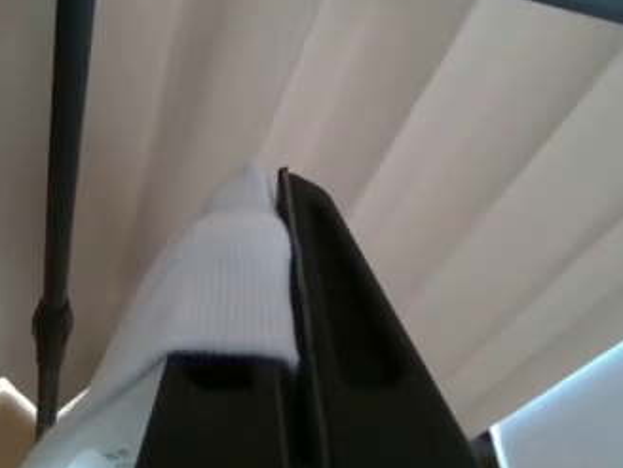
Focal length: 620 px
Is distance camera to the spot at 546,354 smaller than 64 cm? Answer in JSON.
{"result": false}
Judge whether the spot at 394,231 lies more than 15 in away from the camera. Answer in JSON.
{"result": true}
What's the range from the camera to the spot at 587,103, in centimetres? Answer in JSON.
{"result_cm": 73.5}
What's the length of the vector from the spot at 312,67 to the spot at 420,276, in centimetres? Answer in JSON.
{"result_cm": 43.7}
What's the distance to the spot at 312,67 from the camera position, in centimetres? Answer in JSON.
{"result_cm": 66.5}
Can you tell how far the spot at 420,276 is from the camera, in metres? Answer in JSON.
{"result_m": 0.984}
